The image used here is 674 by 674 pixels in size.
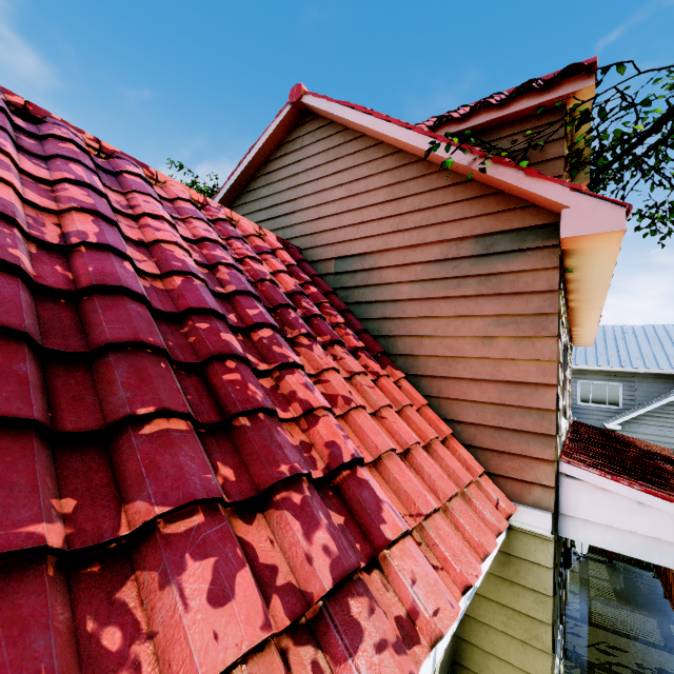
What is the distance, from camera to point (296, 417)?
86.3 inches

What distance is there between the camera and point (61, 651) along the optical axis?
0.80 meters

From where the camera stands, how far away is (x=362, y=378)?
10.8ft

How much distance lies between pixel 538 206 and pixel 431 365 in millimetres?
2165

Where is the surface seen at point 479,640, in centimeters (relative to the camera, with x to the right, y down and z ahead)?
(148, 315, 349)

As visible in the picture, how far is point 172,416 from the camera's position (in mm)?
1484

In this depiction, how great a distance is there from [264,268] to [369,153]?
278cm

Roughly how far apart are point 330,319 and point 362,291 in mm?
1089

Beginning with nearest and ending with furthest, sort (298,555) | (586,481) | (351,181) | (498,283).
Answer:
1. (298,555)
2. (586,481)
3. (498,283)
4. (351,181)

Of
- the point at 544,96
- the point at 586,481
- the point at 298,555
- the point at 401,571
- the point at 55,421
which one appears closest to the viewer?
the point at 55,421

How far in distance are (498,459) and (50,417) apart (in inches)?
151

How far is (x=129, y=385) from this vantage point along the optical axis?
1.45 meters

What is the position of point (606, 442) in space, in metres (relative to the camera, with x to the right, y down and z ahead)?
(4.79, 1.88, 6.00)

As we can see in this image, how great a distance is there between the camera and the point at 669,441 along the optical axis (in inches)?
586

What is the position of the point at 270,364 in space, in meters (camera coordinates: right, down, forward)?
(-0.48, 0.20, 2.42)

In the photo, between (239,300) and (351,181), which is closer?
(239,300)

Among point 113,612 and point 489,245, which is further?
point 489,245

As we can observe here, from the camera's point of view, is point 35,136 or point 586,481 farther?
point 586,481

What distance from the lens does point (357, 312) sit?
4.98 metres

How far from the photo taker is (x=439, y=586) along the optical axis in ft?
5.83

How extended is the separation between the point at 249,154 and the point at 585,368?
20.6 meters

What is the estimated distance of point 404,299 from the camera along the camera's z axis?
4.58 metres

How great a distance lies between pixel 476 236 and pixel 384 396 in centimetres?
231
